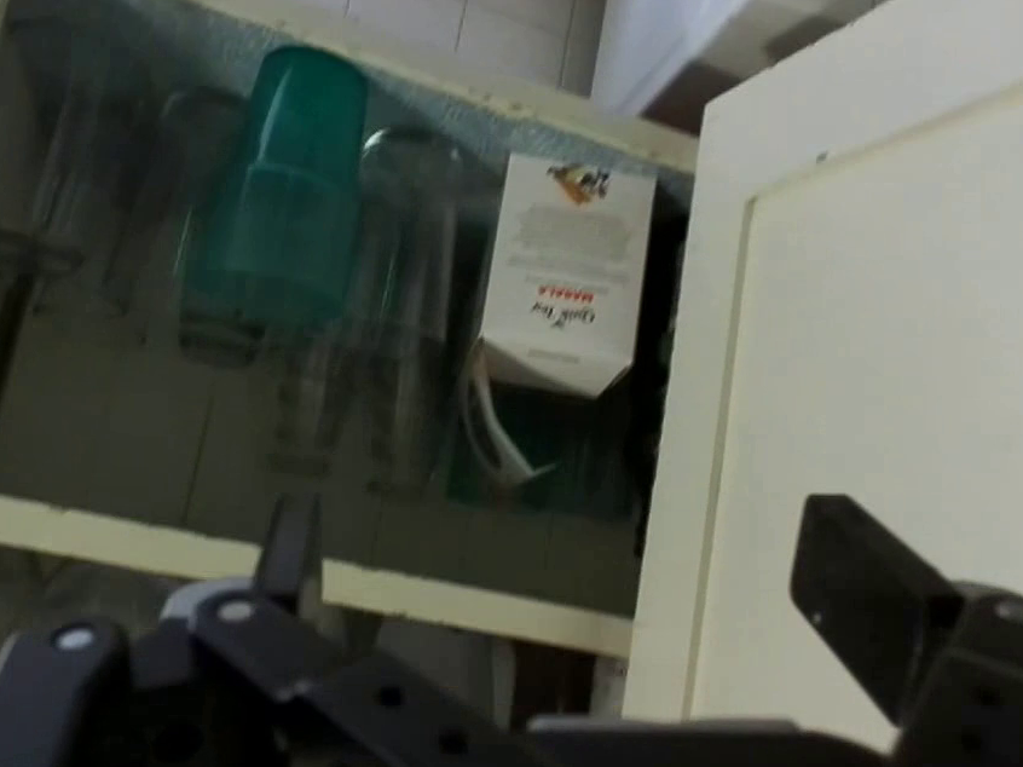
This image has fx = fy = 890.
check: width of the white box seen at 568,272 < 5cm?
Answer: nope
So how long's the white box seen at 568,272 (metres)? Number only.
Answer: 0.143
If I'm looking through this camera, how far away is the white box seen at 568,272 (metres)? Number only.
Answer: 0.550
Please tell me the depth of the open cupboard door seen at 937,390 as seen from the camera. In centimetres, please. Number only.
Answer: 34.8
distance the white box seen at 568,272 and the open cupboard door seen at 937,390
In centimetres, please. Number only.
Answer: 24.1
